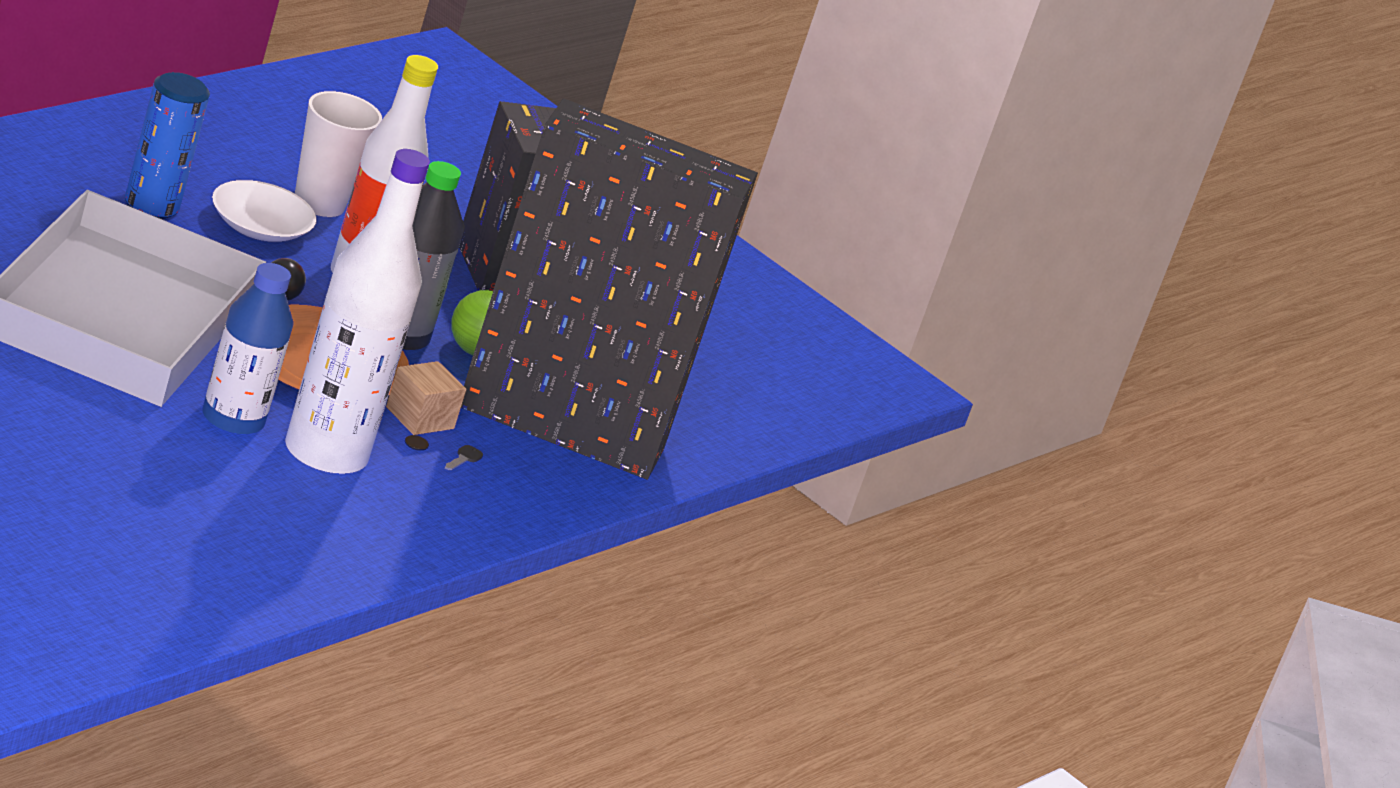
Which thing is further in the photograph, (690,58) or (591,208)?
(690,58)

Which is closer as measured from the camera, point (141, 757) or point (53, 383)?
point (53, 383)

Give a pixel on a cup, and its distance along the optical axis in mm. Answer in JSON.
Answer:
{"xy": [333, 149], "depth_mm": 4039}

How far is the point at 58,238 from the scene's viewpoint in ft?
12.710

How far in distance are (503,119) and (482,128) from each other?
318mm

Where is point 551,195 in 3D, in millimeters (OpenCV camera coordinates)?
(-132, -176, 3739)

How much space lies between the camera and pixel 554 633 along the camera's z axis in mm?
5266

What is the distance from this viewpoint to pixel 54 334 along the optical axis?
370.6 cm

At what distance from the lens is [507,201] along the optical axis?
3.993 m

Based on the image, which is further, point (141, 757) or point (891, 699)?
point (891, 699)

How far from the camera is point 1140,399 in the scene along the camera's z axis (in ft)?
20.501

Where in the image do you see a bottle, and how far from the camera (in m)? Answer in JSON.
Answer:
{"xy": [361, 331], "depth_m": 3.626}

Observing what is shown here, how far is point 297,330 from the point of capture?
3.876m

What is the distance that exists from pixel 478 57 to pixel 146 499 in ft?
3.381

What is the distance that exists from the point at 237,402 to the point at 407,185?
26.6 centimetres

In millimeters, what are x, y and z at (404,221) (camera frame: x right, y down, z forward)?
(-252, -147, 3600)

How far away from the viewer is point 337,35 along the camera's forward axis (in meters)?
6.497

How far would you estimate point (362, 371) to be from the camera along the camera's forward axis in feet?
11.966

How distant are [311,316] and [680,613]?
1572 mm
